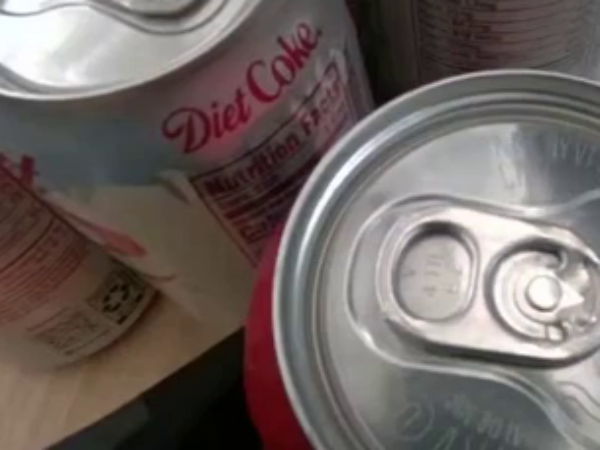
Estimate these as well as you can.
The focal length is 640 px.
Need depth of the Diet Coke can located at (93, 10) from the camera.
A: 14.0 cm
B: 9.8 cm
B
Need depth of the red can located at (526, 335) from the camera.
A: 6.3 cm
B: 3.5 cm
A
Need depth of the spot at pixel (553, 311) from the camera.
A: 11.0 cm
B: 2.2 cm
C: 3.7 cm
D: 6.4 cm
D
